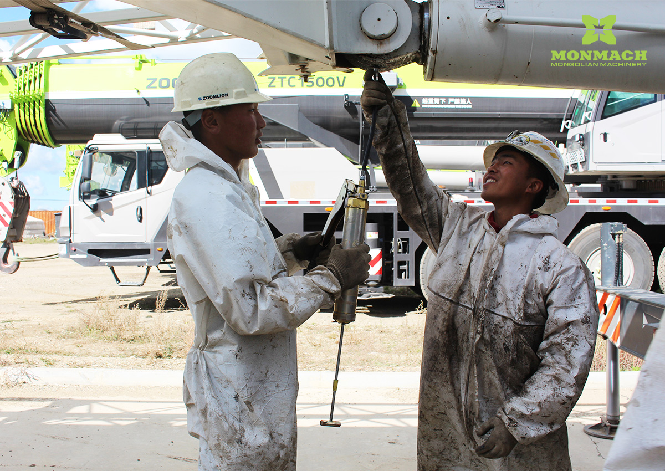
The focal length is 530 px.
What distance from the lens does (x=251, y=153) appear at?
1.82 metres

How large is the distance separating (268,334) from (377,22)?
1033mm

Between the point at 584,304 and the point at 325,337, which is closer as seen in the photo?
the point at 584,304

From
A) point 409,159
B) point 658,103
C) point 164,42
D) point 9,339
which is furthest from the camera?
point 658,103

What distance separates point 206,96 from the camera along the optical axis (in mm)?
1697

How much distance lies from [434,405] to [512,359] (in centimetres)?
35

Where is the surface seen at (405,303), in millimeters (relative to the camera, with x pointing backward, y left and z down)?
(-8883, -1238, 1154)

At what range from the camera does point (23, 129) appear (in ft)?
27.4

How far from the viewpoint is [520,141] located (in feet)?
6.62

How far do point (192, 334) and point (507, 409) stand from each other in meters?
4.77

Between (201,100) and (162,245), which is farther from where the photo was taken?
(162,245)

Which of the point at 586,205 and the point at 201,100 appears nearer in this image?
the point at 201,100

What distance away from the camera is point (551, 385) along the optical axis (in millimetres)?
1703

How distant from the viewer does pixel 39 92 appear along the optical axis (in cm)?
815

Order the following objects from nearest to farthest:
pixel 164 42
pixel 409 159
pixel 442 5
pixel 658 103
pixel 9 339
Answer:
pixel 442 5 < pixel 409 159 < pixel 164 42 < pixel 9 339 < pixel 658 103

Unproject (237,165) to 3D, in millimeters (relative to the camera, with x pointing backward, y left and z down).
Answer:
(-1858, 335, -247)

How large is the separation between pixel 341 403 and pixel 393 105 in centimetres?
284

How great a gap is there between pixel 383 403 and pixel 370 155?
451cm

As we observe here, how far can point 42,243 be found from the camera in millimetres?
25891

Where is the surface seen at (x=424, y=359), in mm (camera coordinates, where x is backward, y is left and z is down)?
(-2043, -356, 482)

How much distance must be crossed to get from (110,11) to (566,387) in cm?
378

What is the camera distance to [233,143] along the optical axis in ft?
5.82

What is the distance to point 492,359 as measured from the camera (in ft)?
6.14
